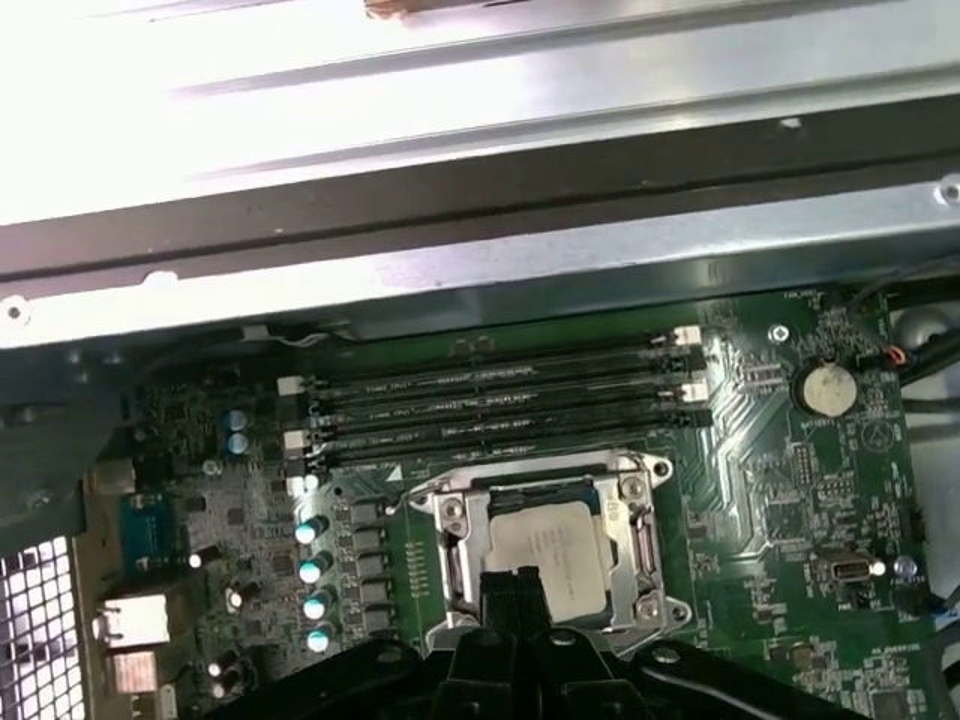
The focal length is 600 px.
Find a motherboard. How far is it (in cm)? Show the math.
Location: (695, 464)
Edges: (125, 562), (914, 500)
Apparent span = √((914 - 125)² + (562 - 500)²) = 791 px
True span ≈ 30.3 cm
Depth = focal length · true span / apparent span = 600 · 30.3 / 791 = 23.0 cm
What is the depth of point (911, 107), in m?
0.082
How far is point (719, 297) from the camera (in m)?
0.232
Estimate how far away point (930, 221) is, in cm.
8.3
